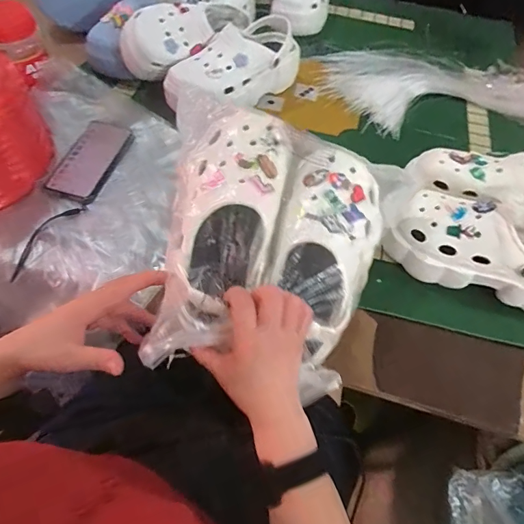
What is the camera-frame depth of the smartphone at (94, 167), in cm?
66.2
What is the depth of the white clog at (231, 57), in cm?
73.6
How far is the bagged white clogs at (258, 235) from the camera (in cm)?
47.0
